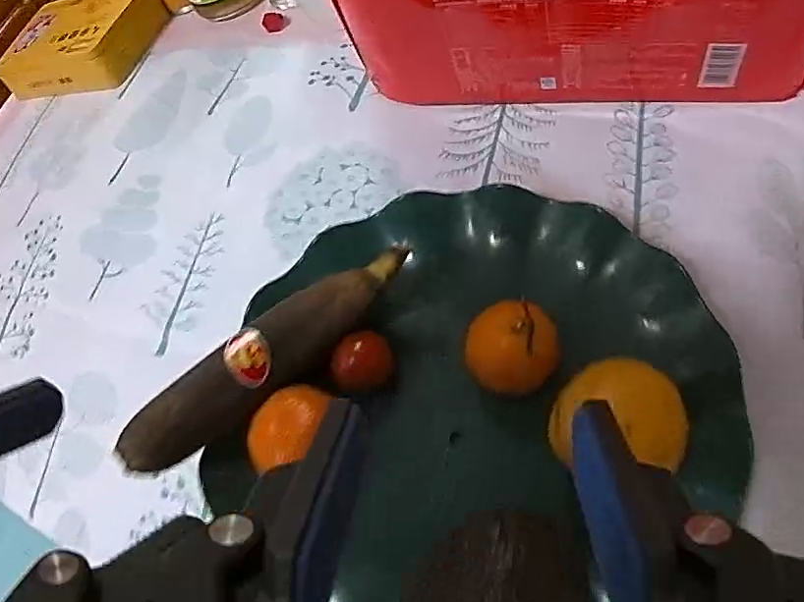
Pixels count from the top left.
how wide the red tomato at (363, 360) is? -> 1.1 in.
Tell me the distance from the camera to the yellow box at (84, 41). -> 16.5 in.
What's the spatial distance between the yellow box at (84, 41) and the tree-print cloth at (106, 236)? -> 7.9 in.
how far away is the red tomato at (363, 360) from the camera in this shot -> 10.3 in.
